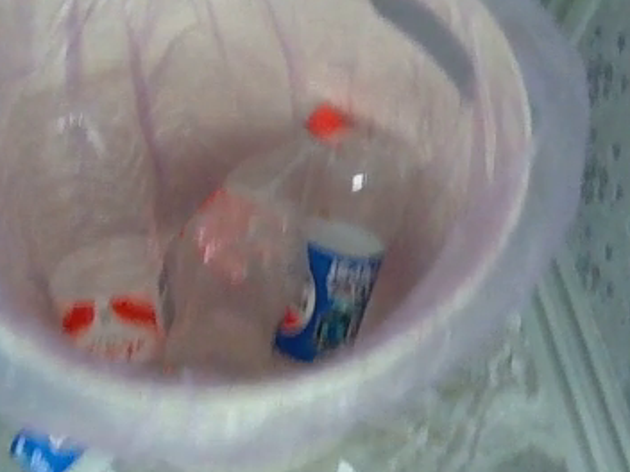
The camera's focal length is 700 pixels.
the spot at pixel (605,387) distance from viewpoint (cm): 59.2
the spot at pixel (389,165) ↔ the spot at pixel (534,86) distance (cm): 12.9
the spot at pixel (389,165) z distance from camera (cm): 41.1
